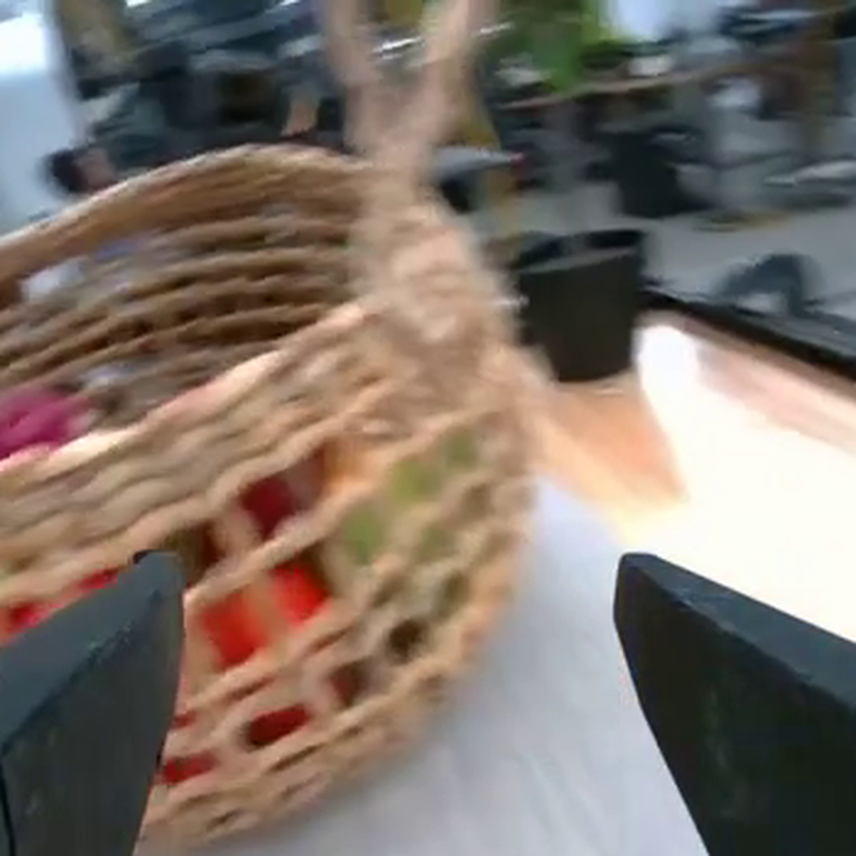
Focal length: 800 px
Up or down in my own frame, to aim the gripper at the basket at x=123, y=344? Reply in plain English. Move down.
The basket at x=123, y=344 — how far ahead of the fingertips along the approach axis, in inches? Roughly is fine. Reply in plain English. It's 14 inches.
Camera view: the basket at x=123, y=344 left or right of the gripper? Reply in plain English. That's left.
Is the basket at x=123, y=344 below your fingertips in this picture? No.
